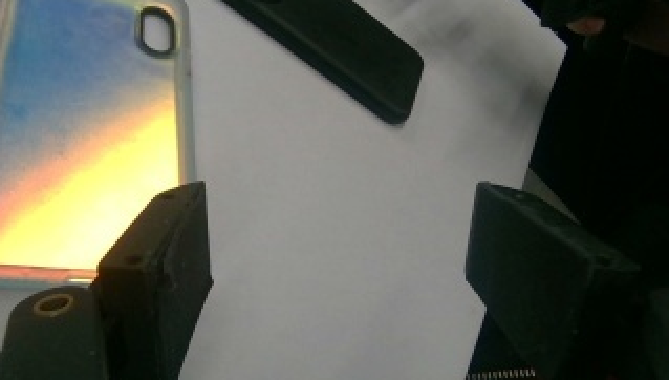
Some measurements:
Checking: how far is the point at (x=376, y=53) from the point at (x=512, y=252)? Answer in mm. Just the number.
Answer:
216
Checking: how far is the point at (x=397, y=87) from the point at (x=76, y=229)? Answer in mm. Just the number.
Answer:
199
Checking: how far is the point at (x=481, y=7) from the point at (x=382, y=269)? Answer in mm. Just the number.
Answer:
335
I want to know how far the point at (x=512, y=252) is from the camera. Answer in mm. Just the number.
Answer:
94
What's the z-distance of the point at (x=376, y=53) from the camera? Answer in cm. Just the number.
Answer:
28.7
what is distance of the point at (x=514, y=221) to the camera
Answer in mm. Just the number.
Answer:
94
